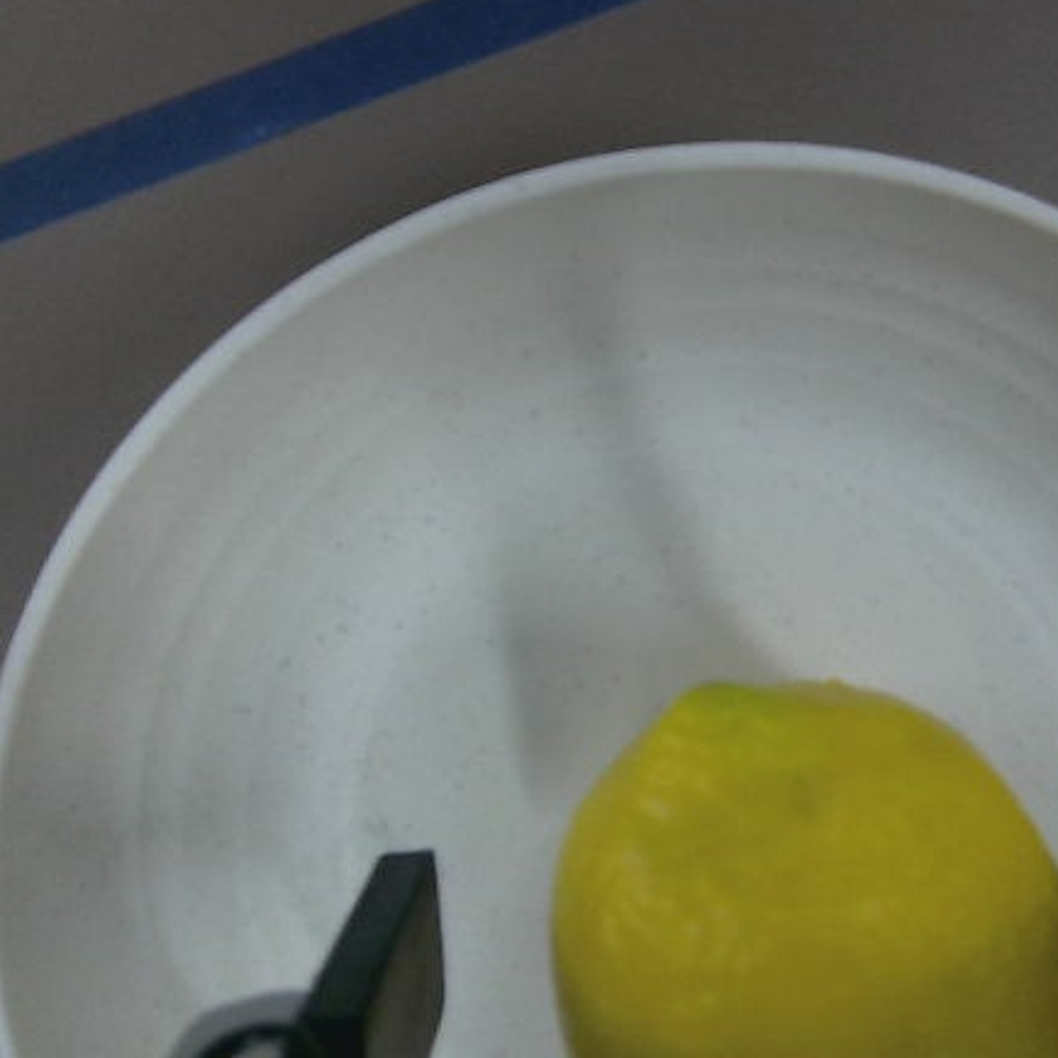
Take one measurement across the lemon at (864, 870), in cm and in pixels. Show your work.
Physical size ≈ 6.5 cm
Edges: (559, 870), (1056, 870)
Apparent size = 1056 − 559 = 497 px
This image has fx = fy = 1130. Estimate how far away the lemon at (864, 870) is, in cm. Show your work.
Depth = focal length × physical size ÷ apparent size = 1130 × 6.5 ÷ 497 = 14.8 cm
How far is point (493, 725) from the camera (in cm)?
16.7
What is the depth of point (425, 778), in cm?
16.8
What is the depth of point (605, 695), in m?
0.17
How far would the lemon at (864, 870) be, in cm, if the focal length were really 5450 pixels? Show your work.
Depth = focal length × physical size ÷ apparent size = 5450 × 6.5 ÷ 497 = 71.3 cm
